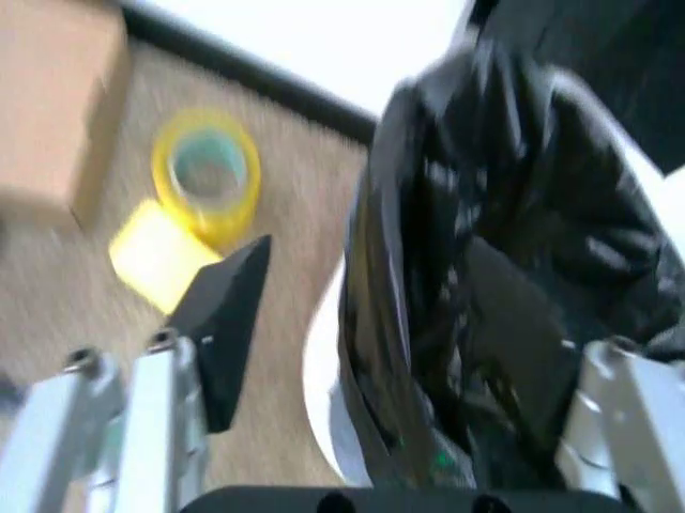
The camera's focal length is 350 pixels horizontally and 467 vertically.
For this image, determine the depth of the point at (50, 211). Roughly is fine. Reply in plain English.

Looking through the camera, the point at (50, 211) is about 33 cm away.

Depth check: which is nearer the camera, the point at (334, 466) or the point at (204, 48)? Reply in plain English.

When the point at (334, 466) and the point at (204, 48) are compared by distance to the camera, the closer is the point at (334, 466).

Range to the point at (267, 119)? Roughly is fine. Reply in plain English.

The z-distance from the camera to the point at (267, 119) is 47 cm.

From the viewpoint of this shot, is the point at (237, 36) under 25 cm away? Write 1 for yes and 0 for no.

0

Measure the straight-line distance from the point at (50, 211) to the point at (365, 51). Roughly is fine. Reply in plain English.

The straight-line distance between the point at (50, 211) and the point at (365, 51) is 36 cm.

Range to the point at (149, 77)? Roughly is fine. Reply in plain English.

The camera is separated from the point at (149, 77) by 43 cm.

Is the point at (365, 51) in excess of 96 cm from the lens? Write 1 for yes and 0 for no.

0

